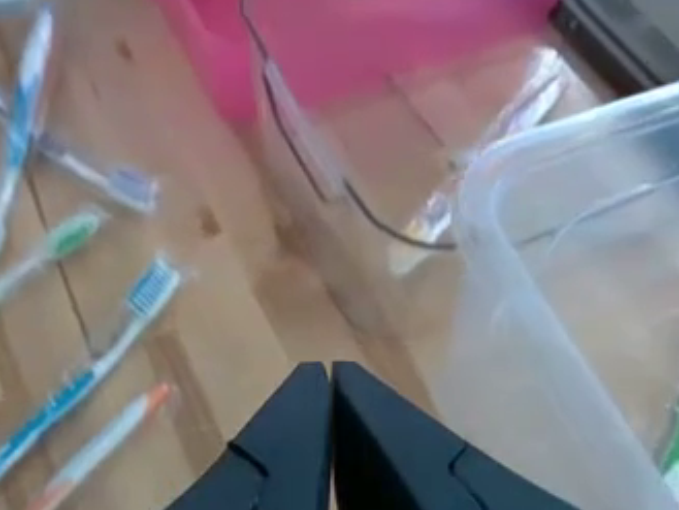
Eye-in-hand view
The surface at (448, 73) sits 17.4 in from the camera.
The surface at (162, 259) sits 13.8 in from the camera.
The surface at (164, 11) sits 17.1 in from the camera.
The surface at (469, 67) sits 17.6 in from the camera.
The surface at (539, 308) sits 7.6 in from the camera.
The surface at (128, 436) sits 11.8 in from the camera.
